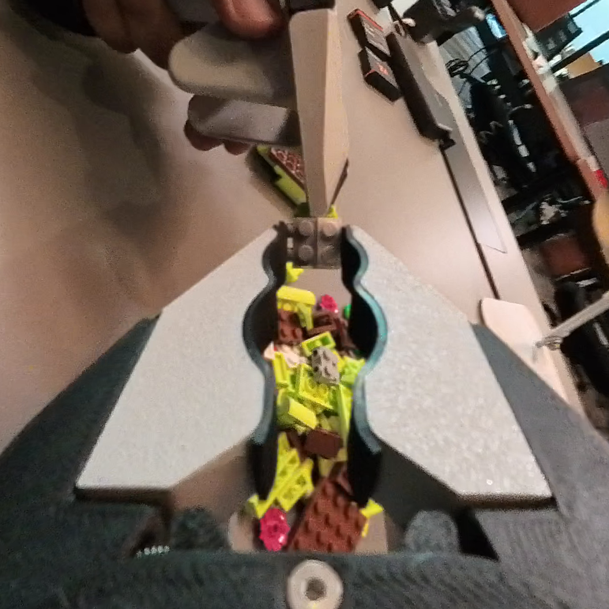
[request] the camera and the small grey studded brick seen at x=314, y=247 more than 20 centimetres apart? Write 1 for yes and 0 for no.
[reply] 0
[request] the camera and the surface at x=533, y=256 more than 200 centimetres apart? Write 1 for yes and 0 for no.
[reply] 1
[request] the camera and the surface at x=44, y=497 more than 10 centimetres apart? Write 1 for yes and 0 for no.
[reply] 0
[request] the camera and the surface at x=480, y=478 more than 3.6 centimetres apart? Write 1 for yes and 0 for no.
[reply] 1
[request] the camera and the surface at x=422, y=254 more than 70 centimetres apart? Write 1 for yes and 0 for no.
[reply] 0
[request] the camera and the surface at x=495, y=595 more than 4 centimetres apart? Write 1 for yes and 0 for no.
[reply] 1
